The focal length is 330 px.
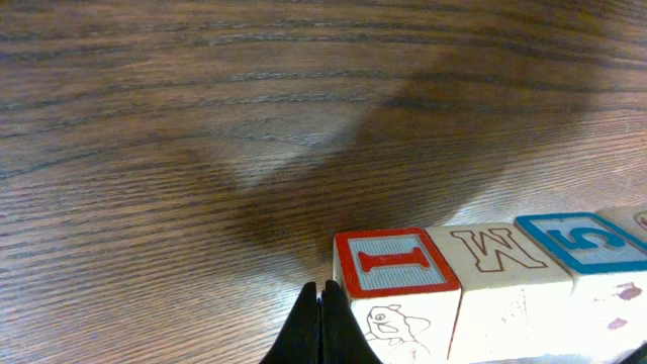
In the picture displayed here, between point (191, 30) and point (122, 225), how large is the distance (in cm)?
4.8

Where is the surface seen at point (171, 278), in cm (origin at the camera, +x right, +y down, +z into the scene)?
(-4.2, 2.6, 8.9)

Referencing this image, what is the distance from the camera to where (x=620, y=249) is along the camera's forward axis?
0.313 feet

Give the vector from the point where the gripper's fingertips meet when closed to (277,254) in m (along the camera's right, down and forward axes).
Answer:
(-0.014, -0.012, 0.006)

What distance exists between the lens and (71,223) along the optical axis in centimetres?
7.3

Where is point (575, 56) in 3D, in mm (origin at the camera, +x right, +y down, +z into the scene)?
(104, -52, 134)

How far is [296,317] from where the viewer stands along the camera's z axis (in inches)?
2.87

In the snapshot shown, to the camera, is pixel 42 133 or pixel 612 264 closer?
pixel 42 133

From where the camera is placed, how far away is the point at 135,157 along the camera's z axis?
74 mm

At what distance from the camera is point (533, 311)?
0.292ft

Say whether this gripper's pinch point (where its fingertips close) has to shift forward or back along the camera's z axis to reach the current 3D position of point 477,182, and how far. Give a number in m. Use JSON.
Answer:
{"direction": "forward", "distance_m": 0.039}

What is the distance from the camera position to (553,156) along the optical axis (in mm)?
154

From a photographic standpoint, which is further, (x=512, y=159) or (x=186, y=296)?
(x=512, y=159)

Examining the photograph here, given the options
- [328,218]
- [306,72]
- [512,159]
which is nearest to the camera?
[306,72]

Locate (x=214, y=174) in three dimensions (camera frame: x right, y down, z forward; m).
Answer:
(-0.028, -0.002, 0.084)

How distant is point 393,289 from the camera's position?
0.083m

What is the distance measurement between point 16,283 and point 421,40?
0.393 feet

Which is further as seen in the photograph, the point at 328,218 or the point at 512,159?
the point at 512,159

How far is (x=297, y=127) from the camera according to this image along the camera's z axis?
0.090 metres

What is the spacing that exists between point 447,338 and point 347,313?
34 mm

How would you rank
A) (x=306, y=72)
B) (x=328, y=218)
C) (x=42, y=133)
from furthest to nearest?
(x=328, y=218) > (x=306, y=72) > (x=42, y=133)

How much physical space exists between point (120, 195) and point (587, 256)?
0.125 meters

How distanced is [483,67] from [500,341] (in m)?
0.088

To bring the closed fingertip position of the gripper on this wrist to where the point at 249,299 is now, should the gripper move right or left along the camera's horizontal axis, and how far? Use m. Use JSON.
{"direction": "left", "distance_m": 0.023}

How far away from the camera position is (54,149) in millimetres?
67

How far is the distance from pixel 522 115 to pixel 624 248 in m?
0.059

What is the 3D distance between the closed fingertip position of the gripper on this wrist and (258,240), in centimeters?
2.5
